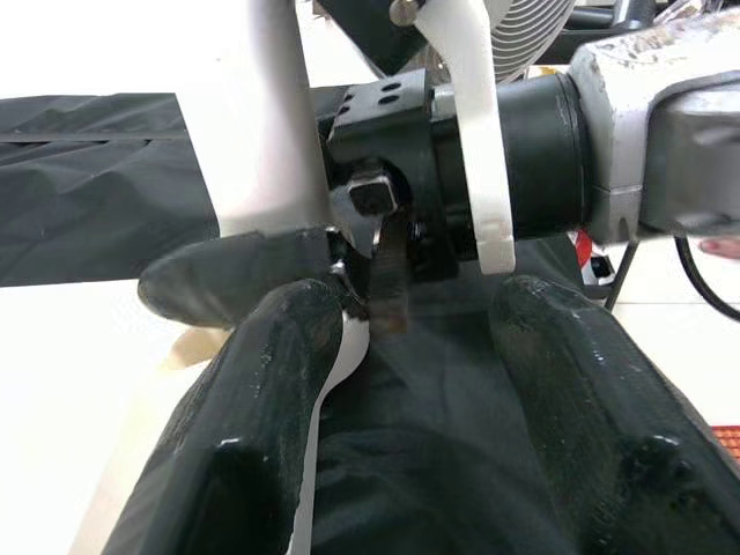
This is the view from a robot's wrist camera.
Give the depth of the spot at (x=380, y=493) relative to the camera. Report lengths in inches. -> 5.7 in.
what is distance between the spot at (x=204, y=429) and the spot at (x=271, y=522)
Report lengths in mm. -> They're about 16 mm apart.
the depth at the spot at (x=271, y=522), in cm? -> I'd say 6.3 cm.
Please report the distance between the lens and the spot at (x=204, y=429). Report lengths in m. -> Approximately 0.058 m.
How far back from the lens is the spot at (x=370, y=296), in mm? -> The depth is 122 mm.
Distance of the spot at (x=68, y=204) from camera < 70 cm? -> yes
